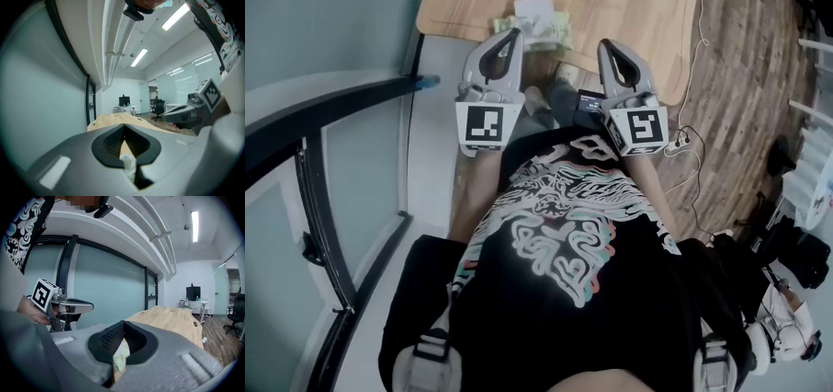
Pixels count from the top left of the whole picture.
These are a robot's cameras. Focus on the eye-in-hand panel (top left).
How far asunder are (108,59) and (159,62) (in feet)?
11.644

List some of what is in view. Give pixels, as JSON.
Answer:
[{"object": "pack", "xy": [127, 163]}]

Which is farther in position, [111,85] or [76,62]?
[111,85]

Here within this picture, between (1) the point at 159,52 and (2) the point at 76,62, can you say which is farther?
(1) the point at 159,52

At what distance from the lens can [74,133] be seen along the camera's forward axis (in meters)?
0.707

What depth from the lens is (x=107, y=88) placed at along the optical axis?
12.472 ft

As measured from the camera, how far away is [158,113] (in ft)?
8.136

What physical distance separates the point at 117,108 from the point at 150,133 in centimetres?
345.8

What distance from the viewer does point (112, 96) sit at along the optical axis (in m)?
3.801

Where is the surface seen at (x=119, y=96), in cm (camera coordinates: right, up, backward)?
(-19.9, -1.5, -393.2)

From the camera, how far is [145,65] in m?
4.041

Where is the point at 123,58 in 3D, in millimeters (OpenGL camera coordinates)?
(10, 2320, -3178)

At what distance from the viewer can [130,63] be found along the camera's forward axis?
3779 mm

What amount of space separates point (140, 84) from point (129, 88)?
1.093 metres

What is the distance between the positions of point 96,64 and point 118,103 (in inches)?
115.04

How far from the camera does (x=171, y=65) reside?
234.3 cm

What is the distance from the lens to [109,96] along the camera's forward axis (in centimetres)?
374.6

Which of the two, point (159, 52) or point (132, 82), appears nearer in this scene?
point (159, 52)
